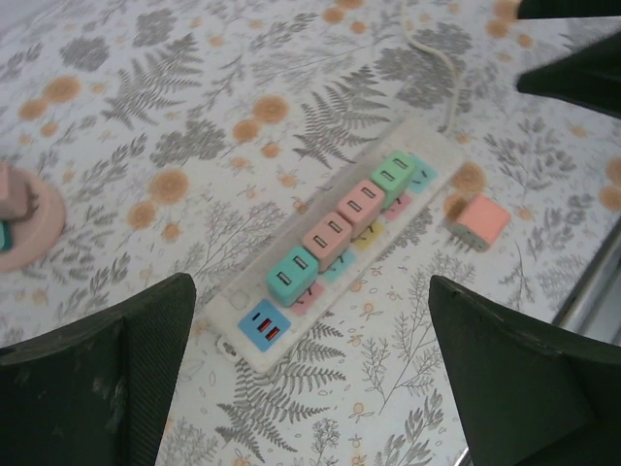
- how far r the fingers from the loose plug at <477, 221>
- About 27.9 cm.
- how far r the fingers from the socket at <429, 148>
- About 29.8 cm.
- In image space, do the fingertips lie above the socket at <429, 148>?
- No.
